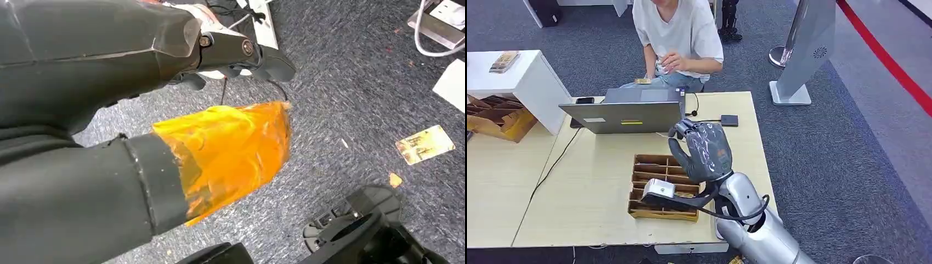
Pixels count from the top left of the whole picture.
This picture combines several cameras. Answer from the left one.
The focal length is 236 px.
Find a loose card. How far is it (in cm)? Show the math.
Location: (424, 144)
Opposite edges: (420, 131), (430, 158)
Apparent size = sqrt((430 - 420)^2 + (158 - 131)^2) = 29 px
Actual size: about 5.4 cm
Distance = focal length * actual size / apparent size = 236 * 5.4 / 29 = 43.9 cm
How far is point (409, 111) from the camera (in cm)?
47.5
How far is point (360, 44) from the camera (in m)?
0.54
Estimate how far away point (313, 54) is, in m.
0.60
